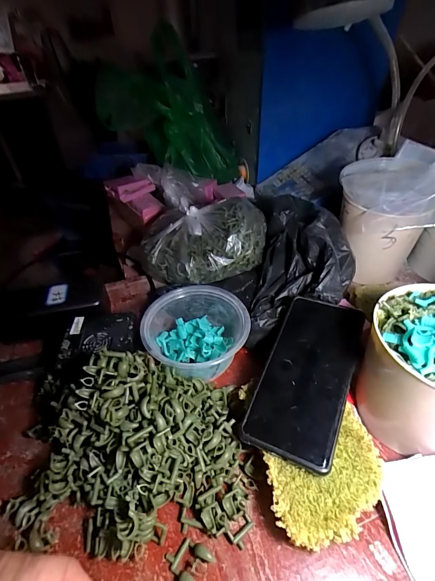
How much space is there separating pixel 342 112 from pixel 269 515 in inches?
28.42

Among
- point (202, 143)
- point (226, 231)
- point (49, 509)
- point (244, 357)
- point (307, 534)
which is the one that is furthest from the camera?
point (202, 143)

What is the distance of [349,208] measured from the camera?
0.416 meters

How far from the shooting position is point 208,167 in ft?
2.221

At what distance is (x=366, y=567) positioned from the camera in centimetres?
23.5

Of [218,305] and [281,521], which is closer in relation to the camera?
[281,521]

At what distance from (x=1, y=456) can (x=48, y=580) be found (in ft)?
0.518

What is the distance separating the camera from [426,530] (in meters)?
0.243

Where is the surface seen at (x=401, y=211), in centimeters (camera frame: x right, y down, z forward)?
(21.5, -9.2, 36.6)

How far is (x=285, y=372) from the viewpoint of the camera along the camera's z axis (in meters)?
0.294

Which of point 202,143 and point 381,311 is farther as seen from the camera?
point 202,143

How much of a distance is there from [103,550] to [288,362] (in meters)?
0.210

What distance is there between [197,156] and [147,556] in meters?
0.643

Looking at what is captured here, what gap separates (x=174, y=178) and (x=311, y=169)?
265 millimetres

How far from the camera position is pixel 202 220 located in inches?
17.53

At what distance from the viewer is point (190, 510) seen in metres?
0.259

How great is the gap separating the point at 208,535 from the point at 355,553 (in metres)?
0.113

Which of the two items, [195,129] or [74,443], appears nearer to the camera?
[74,443]

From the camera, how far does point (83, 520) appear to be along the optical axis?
0.261 m

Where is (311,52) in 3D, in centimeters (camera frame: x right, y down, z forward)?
(14.1, -35.5, 46.8)

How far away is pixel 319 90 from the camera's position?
1.923 feet

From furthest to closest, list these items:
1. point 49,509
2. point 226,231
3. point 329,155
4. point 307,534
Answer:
1. point 329,155
2. point 226,231
3. point 49,509
4. point 307,534

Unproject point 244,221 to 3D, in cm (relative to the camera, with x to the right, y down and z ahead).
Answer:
(3.7, -9.2, 41.8)
